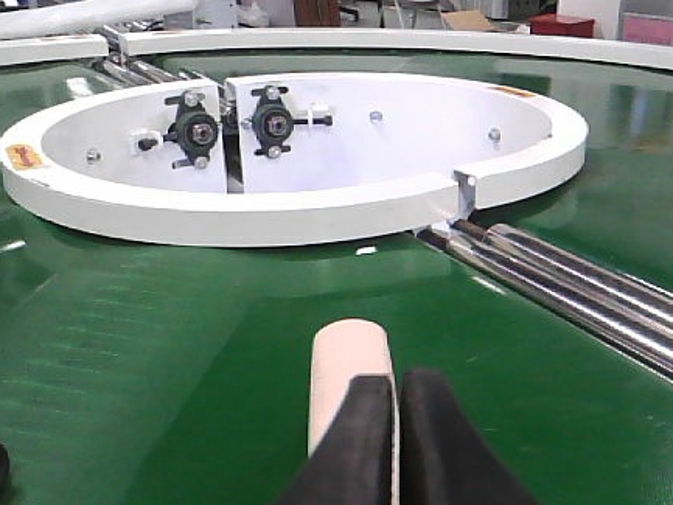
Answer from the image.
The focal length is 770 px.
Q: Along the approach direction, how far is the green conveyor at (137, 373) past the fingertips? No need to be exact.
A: 30cm.
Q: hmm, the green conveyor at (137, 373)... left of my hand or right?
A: Left.
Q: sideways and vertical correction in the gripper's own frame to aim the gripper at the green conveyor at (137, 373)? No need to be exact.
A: 15cm to the left / 17cm down.
